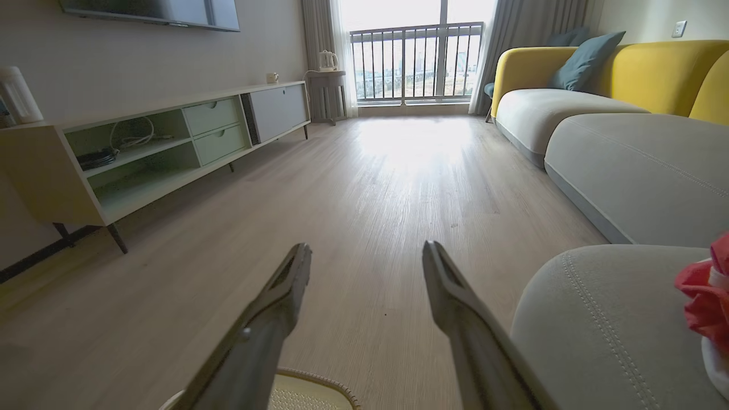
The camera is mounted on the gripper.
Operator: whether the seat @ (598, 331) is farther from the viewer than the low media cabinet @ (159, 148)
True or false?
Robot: False.
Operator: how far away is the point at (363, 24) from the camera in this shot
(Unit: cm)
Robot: 327.0cm.
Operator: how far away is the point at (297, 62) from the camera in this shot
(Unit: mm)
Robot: 3070mm.
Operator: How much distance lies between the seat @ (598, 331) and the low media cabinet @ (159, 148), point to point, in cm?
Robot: 151.7cm.
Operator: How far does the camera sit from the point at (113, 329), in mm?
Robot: 766mm.
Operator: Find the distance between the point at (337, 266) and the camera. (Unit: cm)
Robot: 95.5cm.
